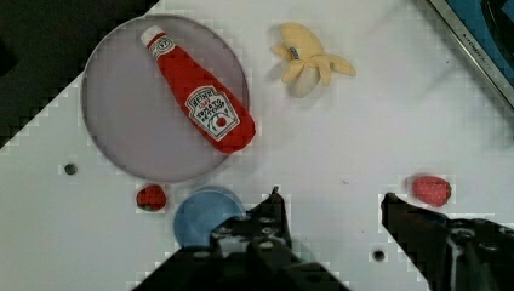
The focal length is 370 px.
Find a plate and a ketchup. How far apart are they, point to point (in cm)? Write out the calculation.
Plate: at (114, 121), depth ~ 55.5 cm
Ketchup: at (200, 103), depth ~ 51.1 cm
Offset across the image ~ 13.6 cm
Depth offset = 55.5 - 51.1 = 4.4 cm
Total distance = sqrt(offset across the image**2 + depth offset**2) = sqrt(13.6**2 + 4.4**2) = 14.3 cm
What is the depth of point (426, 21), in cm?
59.1
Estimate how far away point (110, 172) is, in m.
0.570
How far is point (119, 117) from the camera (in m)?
0.557
